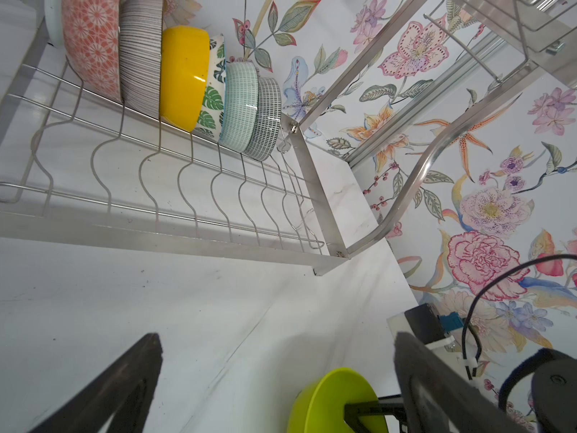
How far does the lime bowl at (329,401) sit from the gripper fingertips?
About 22.2 cm

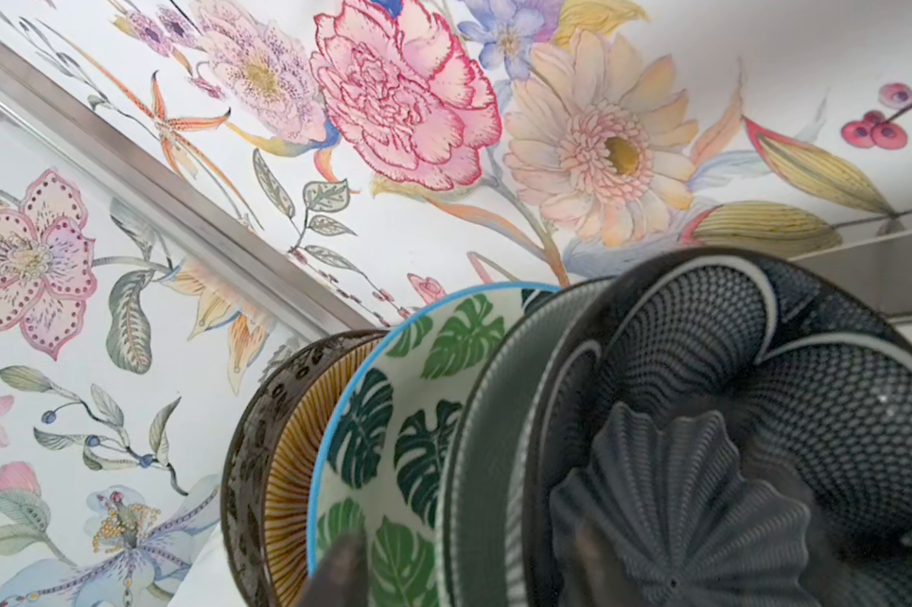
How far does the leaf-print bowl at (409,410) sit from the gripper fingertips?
About 8.3 cm

